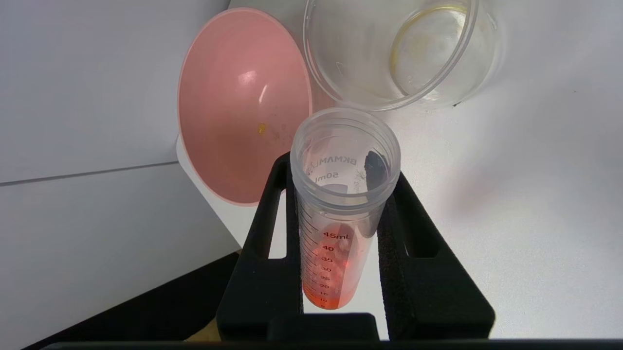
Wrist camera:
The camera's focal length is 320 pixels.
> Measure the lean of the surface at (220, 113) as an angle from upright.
25°.
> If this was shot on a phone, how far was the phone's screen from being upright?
54°.
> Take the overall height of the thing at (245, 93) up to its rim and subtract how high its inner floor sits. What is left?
6.7cm.
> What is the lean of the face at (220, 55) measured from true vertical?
19°.
